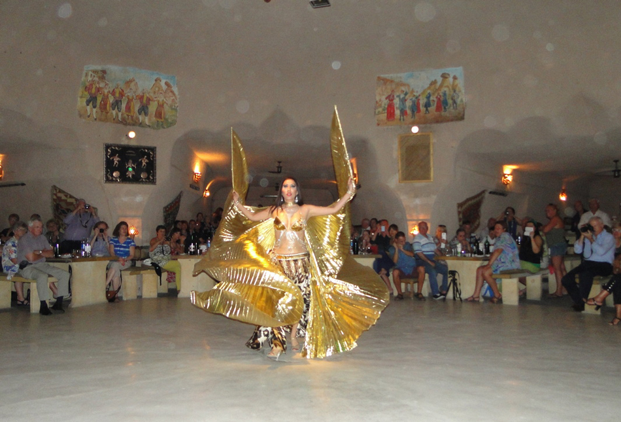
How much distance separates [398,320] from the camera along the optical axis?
6867 millimetres

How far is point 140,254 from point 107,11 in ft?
14.9

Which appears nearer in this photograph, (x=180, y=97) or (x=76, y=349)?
(x=76, y=349)

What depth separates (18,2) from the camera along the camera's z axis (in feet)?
29.3

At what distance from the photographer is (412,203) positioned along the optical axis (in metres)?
11.9

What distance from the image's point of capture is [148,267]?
9.58 meters

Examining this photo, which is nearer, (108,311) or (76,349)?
(76,349)

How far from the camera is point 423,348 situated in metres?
5.15

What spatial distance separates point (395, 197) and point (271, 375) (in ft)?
27.5

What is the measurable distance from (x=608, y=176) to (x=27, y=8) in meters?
16.3

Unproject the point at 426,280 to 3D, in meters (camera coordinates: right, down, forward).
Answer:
(2.02, 1.21, 9.62)

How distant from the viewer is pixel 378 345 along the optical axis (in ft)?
17.4

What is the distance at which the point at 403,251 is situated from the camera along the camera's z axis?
30.0ft

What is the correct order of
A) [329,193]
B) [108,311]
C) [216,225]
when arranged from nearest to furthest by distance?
[108,311] → [216,225] → [329,193]

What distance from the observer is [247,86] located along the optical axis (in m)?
11.8

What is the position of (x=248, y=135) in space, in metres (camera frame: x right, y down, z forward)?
(-1.40, -1.69, 12.41)

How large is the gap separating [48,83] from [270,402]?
871cm

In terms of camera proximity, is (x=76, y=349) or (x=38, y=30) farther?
(x=38, y=30)

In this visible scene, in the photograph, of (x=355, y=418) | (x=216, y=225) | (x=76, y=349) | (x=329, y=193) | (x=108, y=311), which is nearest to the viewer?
(x=355, y=418)

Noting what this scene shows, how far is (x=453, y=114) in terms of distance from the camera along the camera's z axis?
11.3 metres

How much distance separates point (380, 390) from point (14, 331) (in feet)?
14.6

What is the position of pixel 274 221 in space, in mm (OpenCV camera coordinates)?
(-332, 96, 5062)

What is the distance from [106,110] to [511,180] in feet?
31.1
